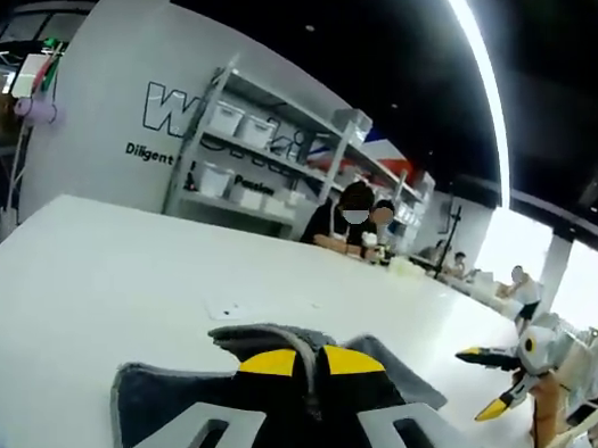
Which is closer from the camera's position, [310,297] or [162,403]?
[162,403]

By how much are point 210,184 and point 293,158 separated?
1343 millimetres

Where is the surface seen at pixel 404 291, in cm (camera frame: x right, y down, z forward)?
(48.2, 30.3, 99.5)

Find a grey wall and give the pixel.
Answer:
(99,94)

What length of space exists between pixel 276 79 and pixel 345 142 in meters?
1.160

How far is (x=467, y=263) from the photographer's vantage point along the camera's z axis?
5.009 m

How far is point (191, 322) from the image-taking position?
31.4 cm

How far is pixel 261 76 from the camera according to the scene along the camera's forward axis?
2.427 m

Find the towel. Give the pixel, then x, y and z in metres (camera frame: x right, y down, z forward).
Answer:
(156, 396), at (-0.131, 0.150, 0.146)

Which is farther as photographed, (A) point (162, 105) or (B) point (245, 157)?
(B) point (245, 157)

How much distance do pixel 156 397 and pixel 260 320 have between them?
261mm

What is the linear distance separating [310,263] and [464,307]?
3.148 feet

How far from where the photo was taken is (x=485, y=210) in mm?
4928

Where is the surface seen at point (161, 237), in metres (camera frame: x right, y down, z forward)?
(-0.380, 0.030, 0.590)

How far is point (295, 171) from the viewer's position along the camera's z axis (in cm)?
306.9

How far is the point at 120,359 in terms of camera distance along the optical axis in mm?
181

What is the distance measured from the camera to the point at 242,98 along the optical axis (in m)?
2.340

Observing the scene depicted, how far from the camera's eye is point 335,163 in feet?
8.558

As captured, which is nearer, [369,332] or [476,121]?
[369,332]
